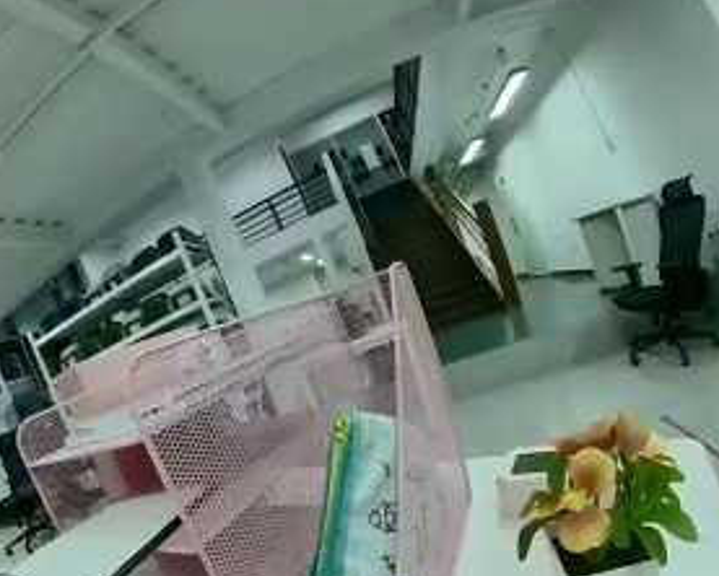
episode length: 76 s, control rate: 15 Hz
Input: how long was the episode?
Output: The episode was 76 s long.
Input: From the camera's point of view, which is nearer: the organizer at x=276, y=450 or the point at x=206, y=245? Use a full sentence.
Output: Comparing the organizer at x=276, y=450 with the point at x=206, y=245, the nearer to the camera is the organizer at x=276, y=450.
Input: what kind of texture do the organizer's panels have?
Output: Perforated metal mesh
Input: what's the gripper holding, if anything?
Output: No gripper or held item visible
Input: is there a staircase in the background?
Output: Yes, there is
